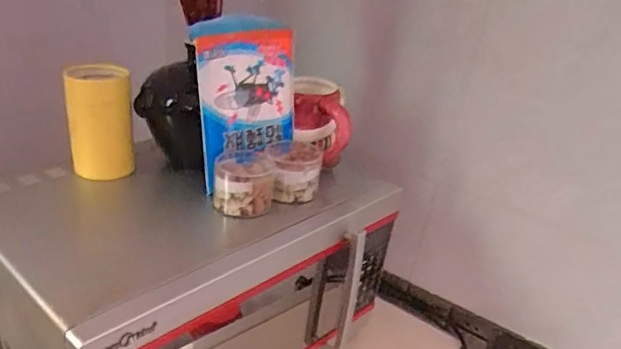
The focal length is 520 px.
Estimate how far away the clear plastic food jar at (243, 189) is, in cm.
66.4
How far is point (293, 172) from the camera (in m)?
0.667
